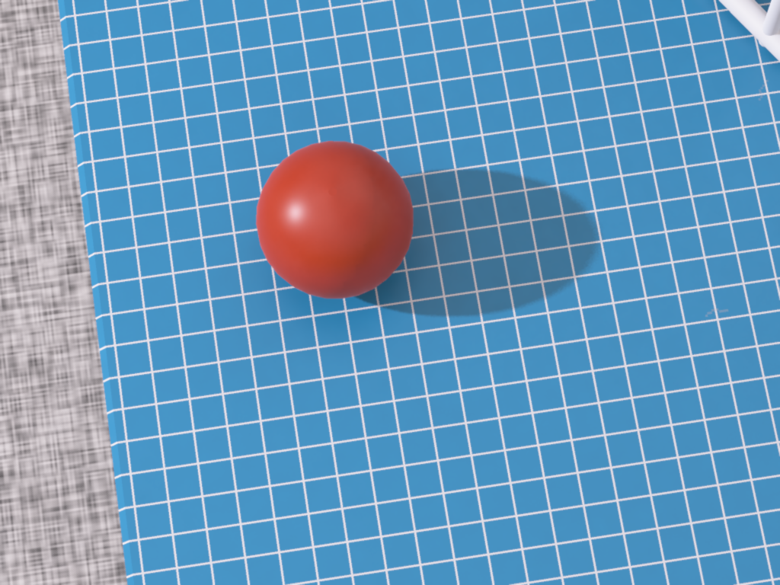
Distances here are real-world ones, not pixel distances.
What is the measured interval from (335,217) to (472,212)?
59mm

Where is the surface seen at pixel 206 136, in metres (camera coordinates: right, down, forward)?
(-0.052, -0.044, 0.646)

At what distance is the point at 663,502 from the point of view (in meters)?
0.61

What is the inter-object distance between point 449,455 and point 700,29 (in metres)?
0.15

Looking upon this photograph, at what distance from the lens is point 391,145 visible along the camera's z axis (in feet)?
2.12

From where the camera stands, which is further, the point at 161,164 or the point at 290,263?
the point at 161,164

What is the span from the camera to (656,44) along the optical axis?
2.148 ft

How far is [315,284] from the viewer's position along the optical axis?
0.60 metres

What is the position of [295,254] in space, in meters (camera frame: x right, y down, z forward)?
(-0.025, -0.010, 0.599)

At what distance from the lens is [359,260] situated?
1.964 feet

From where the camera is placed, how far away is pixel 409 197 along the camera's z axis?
612 millimetres

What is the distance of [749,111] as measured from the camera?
2.125ft

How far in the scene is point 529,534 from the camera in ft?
2.00

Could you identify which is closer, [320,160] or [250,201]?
[320,160]

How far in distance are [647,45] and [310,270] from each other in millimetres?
128

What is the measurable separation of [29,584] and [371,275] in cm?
91.9
